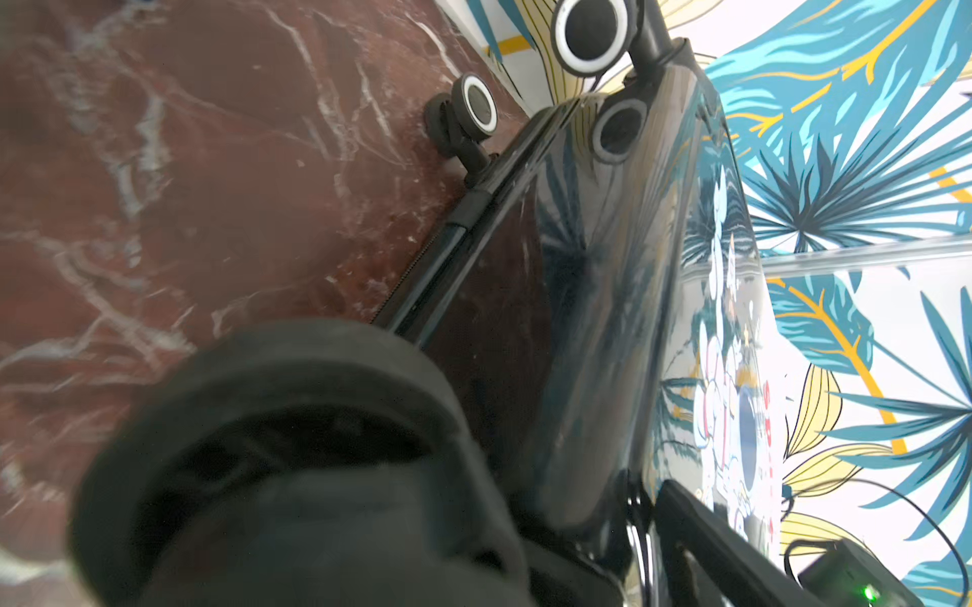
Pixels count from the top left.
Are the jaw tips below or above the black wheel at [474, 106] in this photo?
Below.
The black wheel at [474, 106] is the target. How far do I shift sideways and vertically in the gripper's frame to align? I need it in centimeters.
Left by 1.0 cm, then up by 9.7 cm.
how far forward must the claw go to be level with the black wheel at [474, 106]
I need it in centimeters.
About 29.6 cm.
